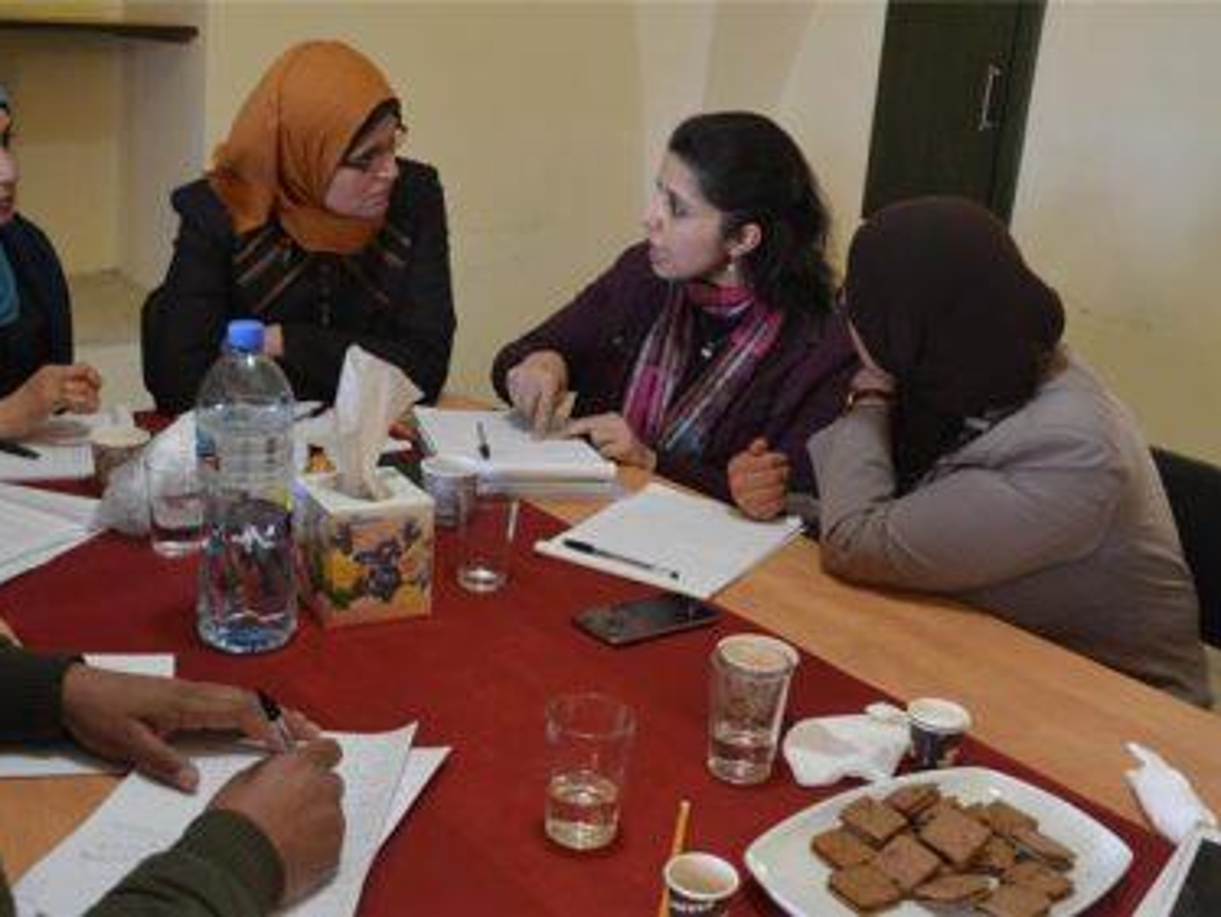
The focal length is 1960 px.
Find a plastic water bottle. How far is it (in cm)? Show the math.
Position in the image: (246, 497)
Endpoints: (246, 321), (246, 651)
Span in the image = 651 - 321 = 330 px
Physical span ~ 28.6 cm
Distance from the camera = focal length * physical span / span in the image = 1960 * 28.6 / 330 = 169.9 cm
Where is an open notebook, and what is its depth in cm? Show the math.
Position in the image: (670, 540)
Endpoints: (540, 543), (798, 533)
Span in the image = sqrt((798 - 540)**2 + (543 - 533)**2) = 258 px
Physical span ~ 25.0 cm
Distance from the camera = focal length * physical span / span in the image = 1960 * 25.0 / 258 = 189.9 cm
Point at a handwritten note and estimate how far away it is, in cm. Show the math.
Position in the image: (174, 810)
Endpoints: (17, 885), (439, 765)
Span in the image = sqrt((439 - 17)**2 + (885 - 765)**2) = 439 px
Physical span ~ 30.9 cm
Distance from the camera = focal length * physical span / span in the image = 1960 * 30.9 / 439 = 138.0 cm
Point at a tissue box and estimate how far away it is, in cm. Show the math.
Position in the image: (364, 549)
Endpoints: (324, 474), (399, 615)
Span in the image = sqrt((399 - 324)**2 + (615 - 474)**2) = 160 px
Physical span ~ 13.5 cm
Distance from the camera = focal length * physical span / span in the image = 1960 * 13.5 / 160 = 165.4 cm
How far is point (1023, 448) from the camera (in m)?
1.801
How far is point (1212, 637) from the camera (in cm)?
188.5
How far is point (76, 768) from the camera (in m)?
1.449
